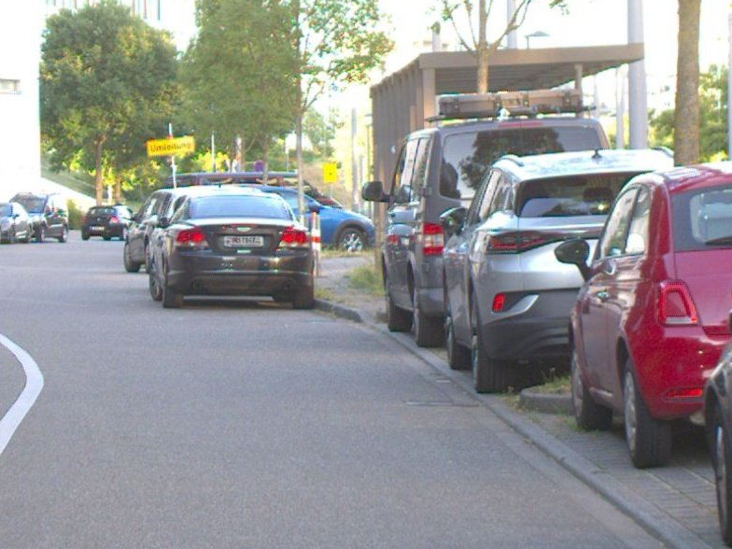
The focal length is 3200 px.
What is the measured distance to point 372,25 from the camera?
195 ft

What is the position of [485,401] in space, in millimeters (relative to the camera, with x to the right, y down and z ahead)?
(805, 852, 21580)

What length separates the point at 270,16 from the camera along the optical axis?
60.0m

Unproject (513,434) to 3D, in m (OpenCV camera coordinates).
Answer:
(0.87, 0.94, 19.04)

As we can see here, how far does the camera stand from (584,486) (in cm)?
1593

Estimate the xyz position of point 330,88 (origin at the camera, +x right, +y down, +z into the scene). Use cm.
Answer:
(-68, -352, 6066)

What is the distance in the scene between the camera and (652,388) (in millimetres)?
16553

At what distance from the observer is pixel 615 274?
18149 mm

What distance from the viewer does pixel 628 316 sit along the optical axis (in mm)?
17152

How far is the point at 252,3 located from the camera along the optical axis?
59.9 metres

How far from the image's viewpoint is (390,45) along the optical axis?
60.1 metres

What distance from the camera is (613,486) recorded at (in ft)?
52.2
